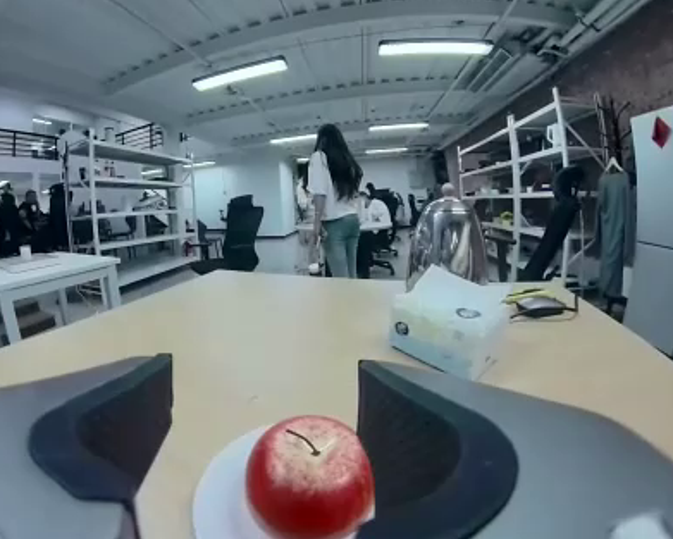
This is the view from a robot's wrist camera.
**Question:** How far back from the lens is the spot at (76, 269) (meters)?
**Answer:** 0.74

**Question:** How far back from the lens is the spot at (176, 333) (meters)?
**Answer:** 0.39

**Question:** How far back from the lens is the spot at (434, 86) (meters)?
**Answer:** 3.52

